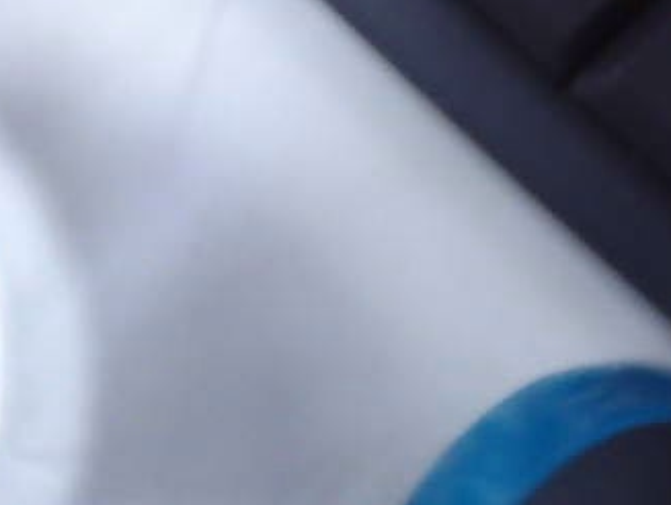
What's the z-distance of the surface at column 628, row 27 from the camera? Answer in a sentence. Answer: The estimated depth of the surface at column 628, row 27 from the camera is 110 mm.
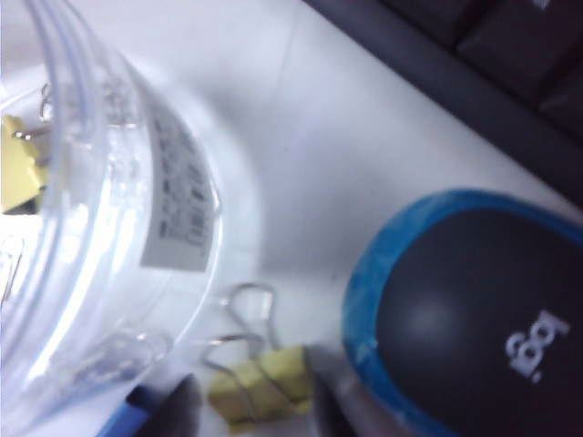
What's the z-distance of the pale-yellow clip at column 260, row 383 from the camera? Answer in a sentence. Answer: The estimated depth of the pale-yellow clip at column 260, row 383 from the camera is 109 mm.
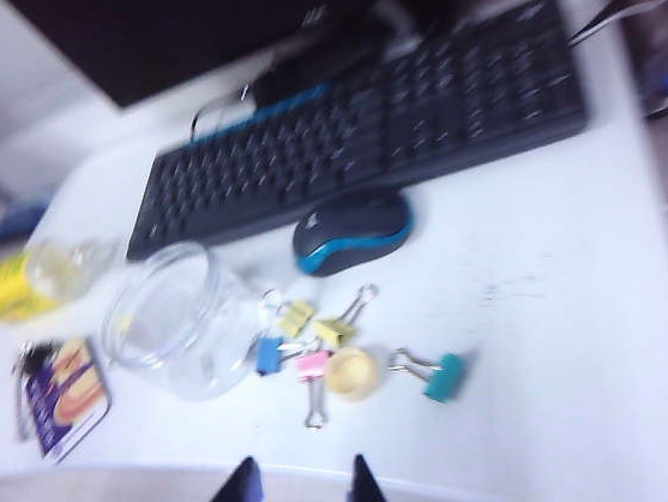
What's the z-distance of the table at column 567, row 360 from the camera? Answer in a sentence. Answer: The estimated depth of the table at column 567, row 360 from the camera is 277 mm.
